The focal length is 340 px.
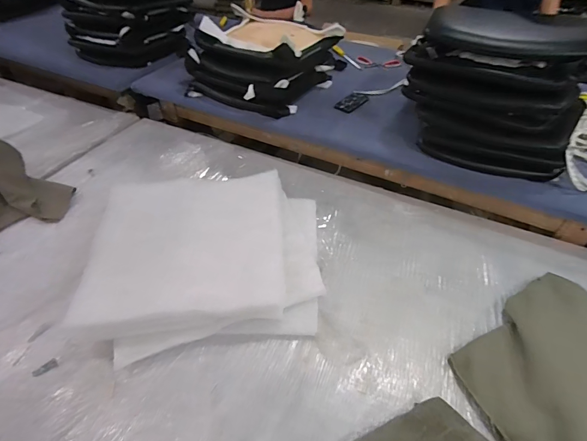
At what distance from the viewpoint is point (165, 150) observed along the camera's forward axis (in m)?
1.380

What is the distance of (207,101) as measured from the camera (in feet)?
4.844

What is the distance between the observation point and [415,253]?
1.050 m

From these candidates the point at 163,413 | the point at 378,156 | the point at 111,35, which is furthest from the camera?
the point at 111,35

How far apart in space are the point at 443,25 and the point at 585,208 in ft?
2.240

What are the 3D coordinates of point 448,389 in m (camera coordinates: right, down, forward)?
(0.347, 0.379, 0.771)

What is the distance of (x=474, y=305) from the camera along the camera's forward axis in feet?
3.036

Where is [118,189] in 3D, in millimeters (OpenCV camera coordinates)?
(-561, -99, 1099)

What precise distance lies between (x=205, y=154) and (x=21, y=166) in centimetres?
66.2

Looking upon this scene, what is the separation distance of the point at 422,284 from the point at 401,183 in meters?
0.426

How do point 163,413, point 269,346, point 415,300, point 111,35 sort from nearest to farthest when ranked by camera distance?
point 163,413, point 269,346, point 415,300, point 111,35

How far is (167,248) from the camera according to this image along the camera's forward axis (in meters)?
0.956

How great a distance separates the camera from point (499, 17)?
3.326 feet

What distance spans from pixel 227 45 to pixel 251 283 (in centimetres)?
91.3

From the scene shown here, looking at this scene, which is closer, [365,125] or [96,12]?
[365,125]

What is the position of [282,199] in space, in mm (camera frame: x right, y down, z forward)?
(-35, -70, 1137)

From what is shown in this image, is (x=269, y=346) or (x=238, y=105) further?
(x=238, y=105)

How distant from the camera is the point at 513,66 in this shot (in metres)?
0.920

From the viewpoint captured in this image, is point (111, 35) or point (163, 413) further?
point (111, 35)

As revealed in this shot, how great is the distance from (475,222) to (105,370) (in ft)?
3.710

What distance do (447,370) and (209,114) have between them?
131.5 centimetres

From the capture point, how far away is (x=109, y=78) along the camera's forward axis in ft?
5.497

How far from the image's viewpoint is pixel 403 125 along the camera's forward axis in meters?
1.255
